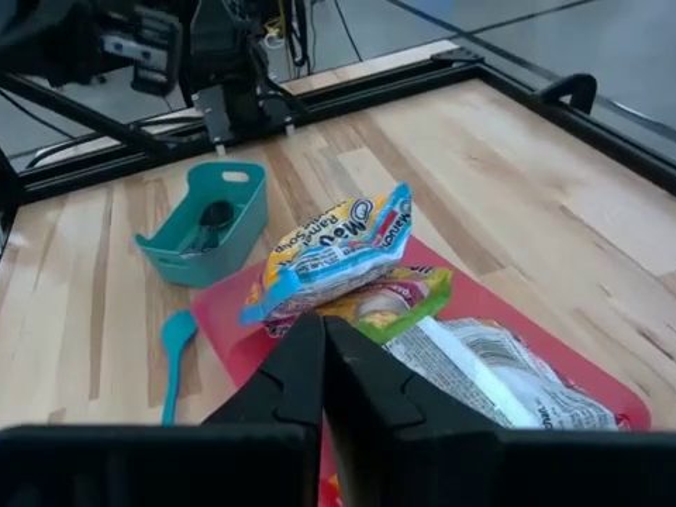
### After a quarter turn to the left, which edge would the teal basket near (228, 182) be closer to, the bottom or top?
Bottom

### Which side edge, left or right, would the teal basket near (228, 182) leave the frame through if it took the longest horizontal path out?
Right

